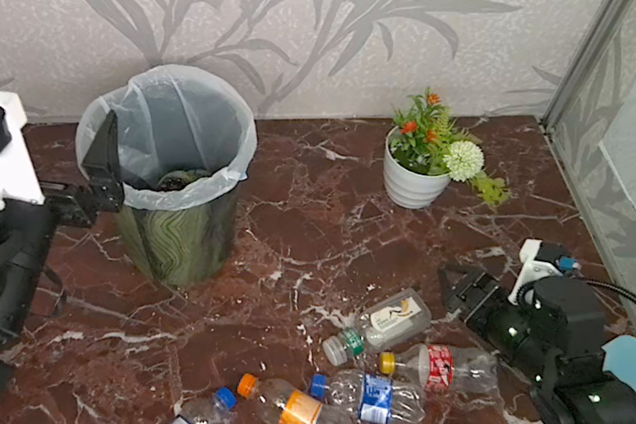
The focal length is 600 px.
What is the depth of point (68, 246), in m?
1.052
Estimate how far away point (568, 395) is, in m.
0.589
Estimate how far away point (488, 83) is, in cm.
121.5
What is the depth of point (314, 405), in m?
0.818
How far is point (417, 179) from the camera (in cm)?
100.9
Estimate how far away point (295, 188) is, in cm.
112.6
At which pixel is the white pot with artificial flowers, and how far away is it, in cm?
(426, 148), 99.5 cm
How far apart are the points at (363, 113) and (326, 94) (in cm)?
9.8
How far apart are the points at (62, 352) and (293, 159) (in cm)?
54.0
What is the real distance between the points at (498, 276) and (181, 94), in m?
0.604
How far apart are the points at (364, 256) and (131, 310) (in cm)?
39.9
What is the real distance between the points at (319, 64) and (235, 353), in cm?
57.3
